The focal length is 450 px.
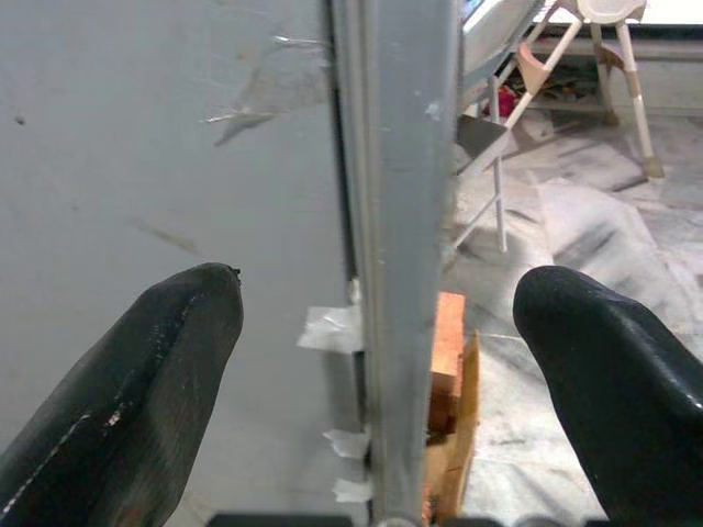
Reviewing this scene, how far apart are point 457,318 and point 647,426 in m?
0.831

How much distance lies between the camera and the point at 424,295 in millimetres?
222

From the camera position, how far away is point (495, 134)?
3.444 feet

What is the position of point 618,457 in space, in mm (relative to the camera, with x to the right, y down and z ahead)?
(41, 30, 70)

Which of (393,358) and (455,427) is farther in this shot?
(455,427)

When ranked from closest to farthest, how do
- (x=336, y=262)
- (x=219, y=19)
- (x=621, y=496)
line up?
(x=621, y=496) → (x=219, y=19) → (x=336, y=262)

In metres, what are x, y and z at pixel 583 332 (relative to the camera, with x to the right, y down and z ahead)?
(0.041, 0.012, 0.080)

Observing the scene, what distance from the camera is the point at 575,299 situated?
8.5cm

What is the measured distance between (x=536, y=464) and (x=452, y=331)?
30.4 cm

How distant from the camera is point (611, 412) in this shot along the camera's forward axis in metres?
0.071

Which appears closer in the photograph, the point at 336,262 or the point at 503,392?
the point at 336,262

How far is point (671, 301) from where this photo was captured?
117.0 cm

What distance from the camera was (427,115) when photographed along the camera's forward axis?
0.157 meters

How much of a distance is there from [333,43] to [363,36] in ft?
0.039

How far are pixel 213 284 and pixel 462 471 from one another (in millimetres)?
824

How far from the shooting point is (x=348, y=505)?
1.311 ft

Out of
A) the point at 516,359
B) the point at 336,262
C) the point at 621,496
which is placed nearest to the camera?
the point at 621,496

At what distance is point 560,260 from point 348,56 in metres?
1.312

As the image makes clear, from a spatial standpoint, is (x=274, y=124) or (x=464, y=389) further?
(x=464, y=389)

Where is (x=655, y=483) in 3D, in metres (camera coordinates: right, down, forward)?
(0.042, 0.031, 0.063)

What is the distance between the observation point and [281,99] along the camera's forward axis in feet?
0.541

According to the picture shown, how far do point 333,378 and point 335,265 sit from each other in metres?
0.095

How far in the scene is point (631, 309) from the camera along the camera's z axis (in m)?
0.075
